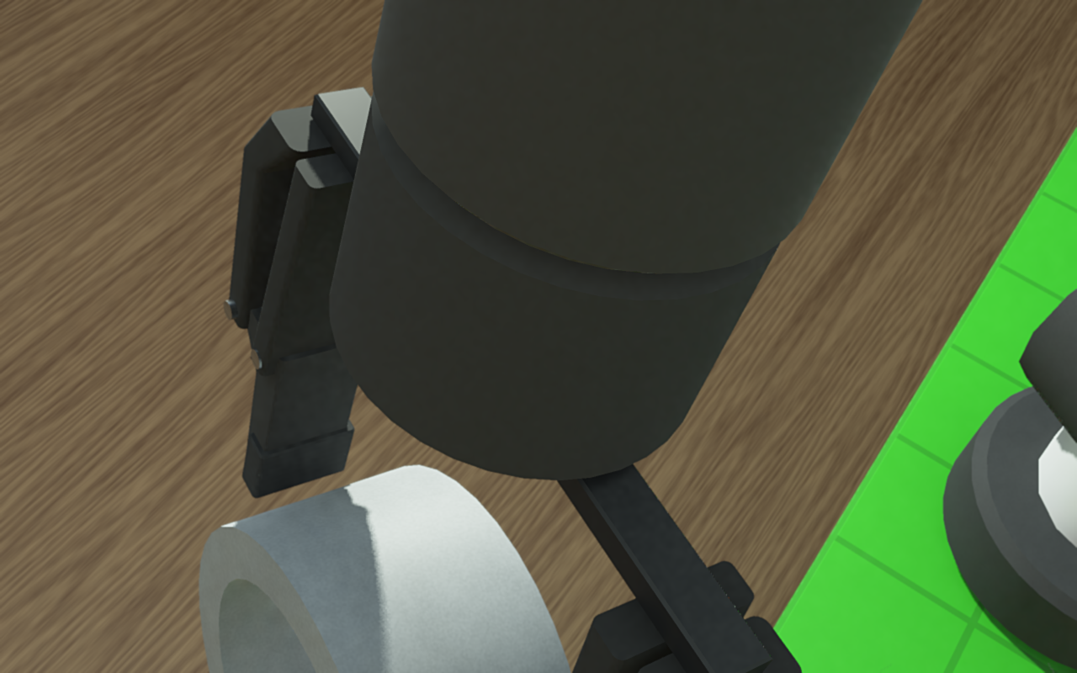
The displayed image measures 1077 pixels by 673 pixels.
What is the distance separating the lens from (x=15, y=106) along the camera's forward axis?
1533mm

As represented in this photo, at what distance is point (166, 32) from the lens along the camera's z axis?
164.3cm

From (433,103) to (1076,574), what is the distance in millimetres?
365

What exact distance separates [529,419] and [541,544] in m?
1.115

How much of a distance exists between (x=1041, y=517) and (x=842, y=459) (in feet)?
3.121

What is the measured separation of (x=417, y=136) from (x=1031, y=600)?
14.09 inches

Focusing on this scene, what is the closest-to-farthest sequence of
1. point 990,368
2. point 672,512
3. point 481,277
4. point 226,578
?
1. point 481,277
2. point 226,578
3. point 990,368
4. point 672,512

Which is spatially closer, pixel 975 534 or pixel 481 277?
pixel 481 277

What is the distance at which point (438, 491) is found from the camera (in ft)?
0.991

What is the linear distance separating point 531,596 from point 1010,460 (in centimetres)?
25.5

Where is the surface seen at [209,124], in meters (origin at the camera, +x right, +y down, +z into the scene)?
(-0.387, -0.250, 1.560)

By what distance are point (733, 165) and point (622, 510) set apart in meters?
0.068

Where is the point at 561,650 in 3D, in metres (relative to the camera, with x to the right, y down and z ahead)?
(0.005, 0.067, 0.283)

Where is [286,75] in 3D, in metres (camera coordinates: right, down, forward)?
(-0.310, -0.321, 1.628)

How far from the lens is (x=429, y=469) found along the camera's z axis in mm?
315

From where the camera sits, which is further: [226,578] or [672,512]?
[672,512]

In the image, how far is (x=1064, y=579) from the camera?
44.7 cm

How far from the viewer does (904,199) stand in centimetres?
165.1

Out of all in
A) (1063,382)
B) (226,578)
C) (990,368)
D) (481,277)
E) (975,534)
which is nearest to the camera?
(481,277)

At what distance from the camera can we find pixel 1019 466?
47.3 centimetres

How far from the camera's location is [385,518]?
29.2cm

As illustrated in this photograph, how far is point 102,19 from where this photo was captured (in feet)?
5.382

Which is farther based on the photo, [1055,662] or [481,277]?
[1055,662]
